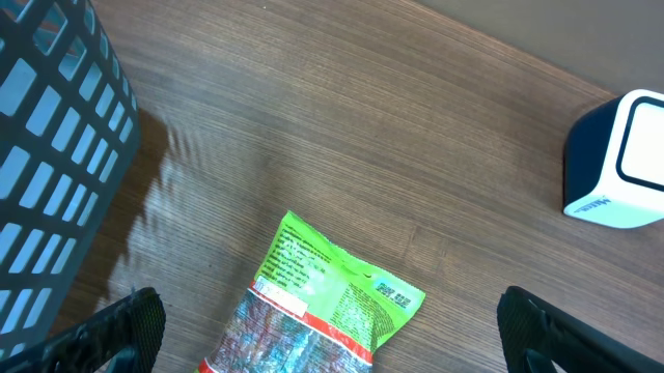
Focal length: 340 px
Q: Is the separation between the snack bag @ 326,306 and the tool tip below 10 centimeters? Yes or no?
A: No
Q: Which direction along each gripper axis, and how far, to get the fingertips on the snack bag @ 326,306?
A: Left: 0.4 centimeters, down: 13.2 centimeters, forward: 13.0 centimeters
